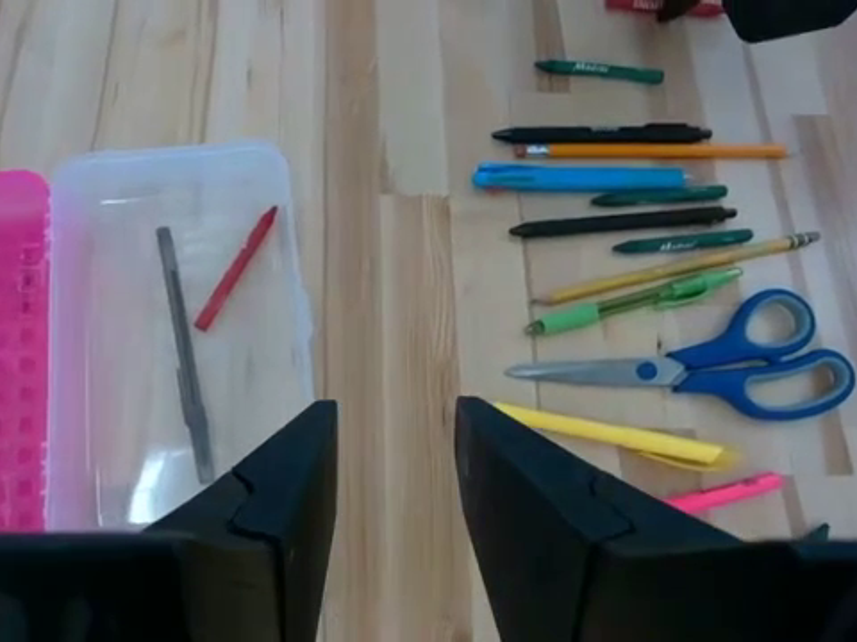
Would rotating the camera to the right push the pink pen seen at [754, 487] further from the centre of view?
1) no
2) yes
1
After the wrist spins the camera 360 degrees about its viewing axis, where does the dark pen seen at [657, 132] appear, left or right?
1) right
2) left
1
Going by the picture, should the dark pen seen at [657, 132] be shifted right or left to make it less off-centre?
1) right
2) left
2
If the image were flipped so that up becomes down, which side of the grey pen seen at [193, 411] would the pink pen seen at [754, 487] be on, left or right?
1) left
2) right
2
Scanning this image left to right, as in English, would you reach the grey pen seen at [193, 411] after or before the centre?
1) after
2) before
2
